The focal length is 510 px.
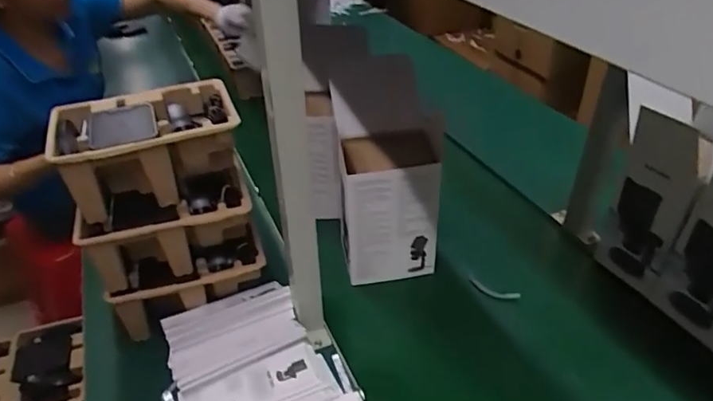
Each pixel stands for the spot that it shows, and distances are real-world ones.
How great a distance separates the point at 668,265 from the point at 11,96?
1.236m

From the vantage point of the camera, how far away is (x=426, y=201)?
782mm

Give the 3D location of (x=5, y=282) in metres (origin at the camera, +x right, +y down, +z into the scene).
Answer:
(-1.173, 0.275, 1.711)

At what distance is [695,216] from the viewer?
70.1cm

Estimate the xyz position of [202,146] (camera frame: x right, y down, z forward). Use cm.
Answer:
(-19.7, -6.9, 65.6)

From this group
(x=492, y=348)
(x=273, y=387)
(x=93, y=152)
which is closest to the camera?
(x=93, y=152)

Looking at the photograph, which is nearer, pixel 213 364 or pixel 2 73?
pixel 213 364

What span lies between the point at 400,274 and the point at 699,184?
1.523 feet

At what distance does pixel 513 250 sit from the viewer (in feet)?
3.536

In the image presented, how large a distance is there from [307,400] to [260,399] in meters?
0.060

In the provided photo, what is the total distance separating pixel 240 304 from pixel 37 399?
49.5cm

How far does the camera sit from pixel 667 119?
27.66 inches

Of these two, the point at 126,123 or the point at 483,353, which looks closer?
the point at 126,123

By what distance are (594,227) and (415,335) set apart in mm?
380

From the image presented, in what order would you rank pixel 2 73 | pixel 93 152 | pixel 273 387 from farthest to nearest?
pixel 2 73, pixel 273 387, pixel 93 152

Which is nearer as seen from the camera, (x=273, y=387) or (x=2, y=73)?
(x=273, y=387)

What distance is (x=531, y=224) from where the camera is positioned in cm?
104.3

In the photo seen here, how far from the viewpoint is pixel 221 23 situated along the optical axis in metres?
1.333

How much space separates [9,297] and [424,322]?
59.75 inches

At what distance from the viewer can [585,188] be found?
904 millimetres

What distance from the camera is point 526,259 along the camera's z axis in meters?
1.058

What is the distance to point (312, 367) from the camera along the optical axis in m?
0.697

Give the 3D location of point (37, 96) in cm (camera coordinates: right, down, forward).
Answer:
(-64.9, -21.1, 104.9)
